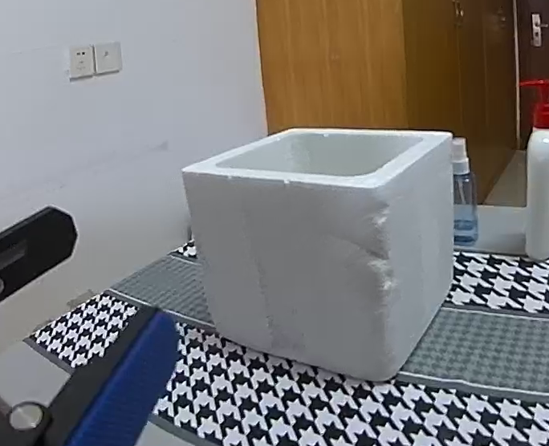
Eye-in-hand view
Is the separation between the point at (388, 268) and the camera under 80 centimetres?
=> Yes
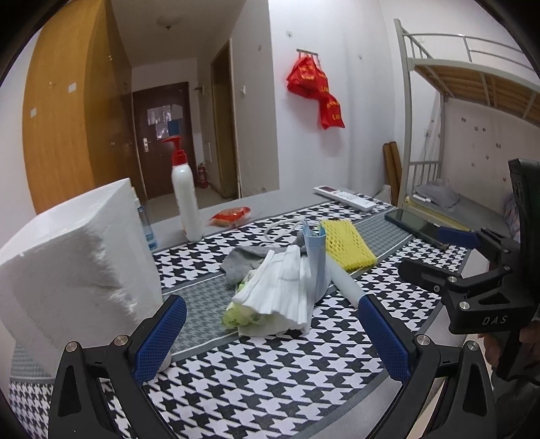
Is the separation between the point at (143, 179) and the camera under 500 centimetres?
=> Yes
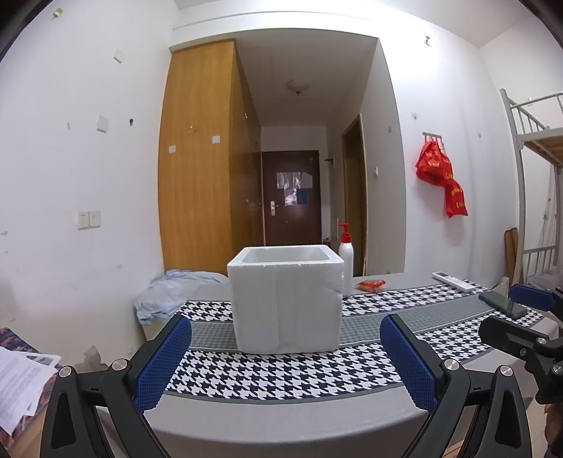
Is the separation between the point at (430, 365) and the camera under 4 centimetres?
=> No
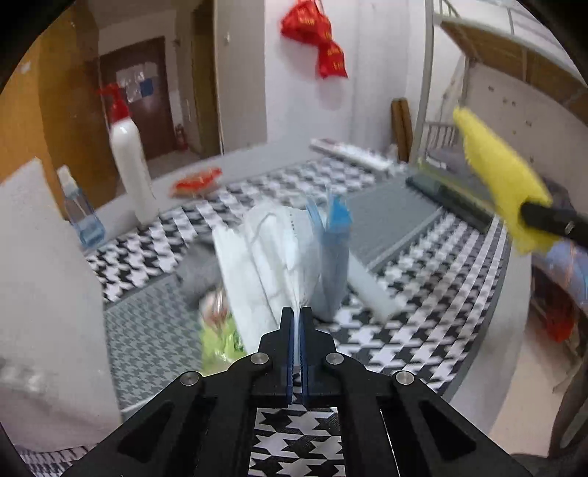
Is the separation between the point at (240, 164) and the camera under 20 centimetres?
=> No
